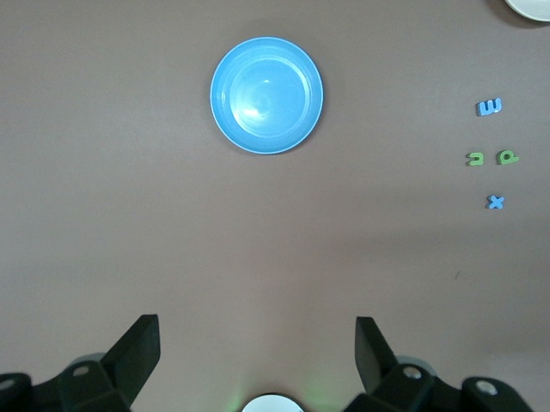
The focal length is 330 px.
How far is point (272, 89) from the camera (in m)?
0.60
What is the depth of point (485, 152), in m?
0.61
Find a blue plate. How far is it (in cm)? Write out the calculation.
Pixel: (266, 90)
Edge pixels: (266, 37), (266, 154)
Span in pixels = 154 - 37 = 117 px
Real span ≈ 20.0 cm
Depth = focal length * real span / span in pixels = 330 * 20.0 / 117 = 56.4 cm
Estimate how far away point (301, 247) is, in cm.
65.6
